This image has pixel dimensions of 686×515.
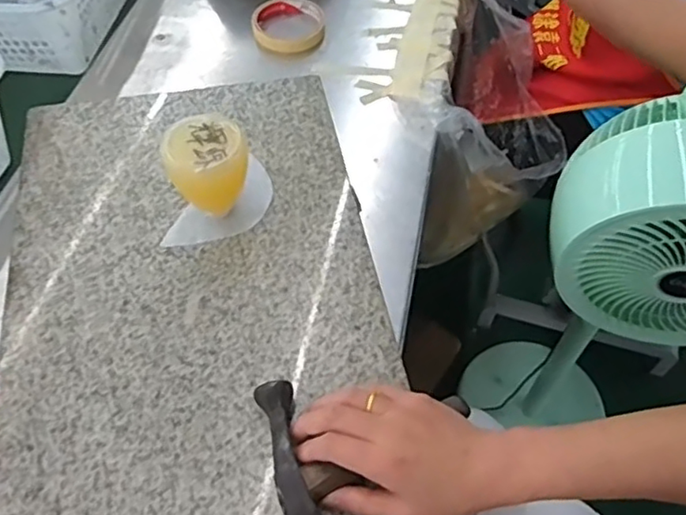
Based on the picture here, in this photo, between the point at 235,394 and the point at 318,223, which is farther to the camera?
the point at 318,223

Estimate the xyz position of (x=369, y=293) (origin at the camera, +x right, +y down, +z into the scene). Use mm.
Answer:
(23, 30, 512)

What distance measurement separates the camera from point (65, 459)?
43.4 cm

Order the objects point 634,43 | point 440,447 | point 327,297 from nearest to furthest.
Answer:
point 440,447 < point 327,297 < point 634,43

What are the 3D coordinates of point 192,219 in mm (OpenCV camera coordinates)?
(-134, -34, 551)

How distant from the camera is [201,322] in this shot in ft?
1.624

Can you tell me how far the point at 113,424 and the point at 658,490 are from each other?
365 millimetres

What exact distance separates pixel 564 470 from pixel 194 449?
25.0cm

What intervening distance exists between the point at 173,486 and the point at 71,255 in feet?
0.734

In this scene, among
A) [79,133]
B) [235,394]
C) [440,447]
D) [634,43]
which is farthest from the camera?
[634,43]

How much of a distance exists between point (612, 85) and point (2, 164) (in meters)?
0.772

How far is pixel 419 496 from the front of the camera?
380 mm

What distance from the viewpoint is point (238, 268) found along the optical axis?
20.70 inches

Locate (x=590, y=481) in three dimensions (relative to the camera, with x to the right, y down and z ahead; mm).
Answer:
(153, 137, 373)

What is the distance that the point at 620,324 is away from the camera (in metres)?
0.666

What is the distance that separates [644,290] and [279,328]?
0.372 metres

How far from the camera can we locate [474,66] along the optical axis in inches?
36.37

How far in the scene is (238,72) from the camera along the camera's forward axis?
2.328 ft

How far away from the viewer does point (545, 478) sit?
37.6cm

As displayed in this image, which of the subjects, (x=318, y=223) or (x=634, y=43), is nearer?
(x=318, y=223)

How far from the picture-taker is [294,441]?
424 millimetres

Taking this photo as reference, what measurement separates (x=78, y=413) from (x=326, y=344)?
18.7 centimetres
